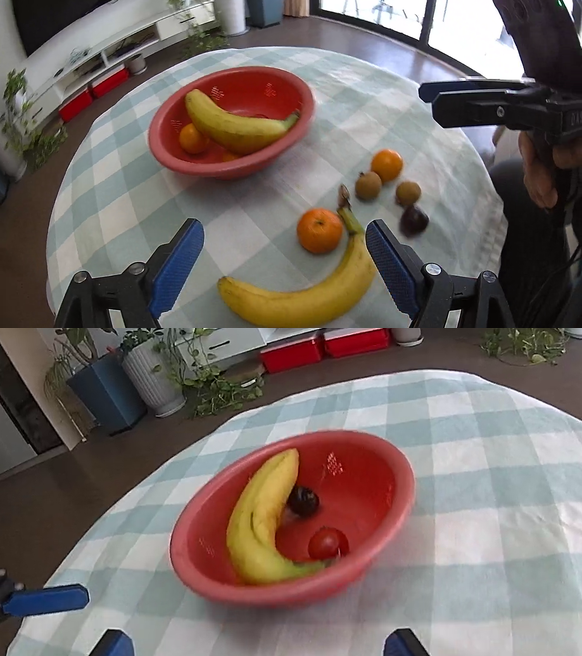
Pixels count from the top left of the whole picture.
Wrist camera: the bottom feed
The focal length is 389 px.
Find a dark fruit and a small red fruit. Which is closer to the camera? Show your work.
Dark fruit: pixel (304, 501), depth: about 35.0 cm
Small red fruit: pixel (327, 543), depth: about 28.8 cm
Compare the depths: 28.8 < 35.0
Answer: small red fruit
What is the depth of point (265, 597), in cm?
22.6
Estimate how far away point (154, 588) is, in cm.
37.0
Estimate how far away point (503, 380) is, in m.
1.24
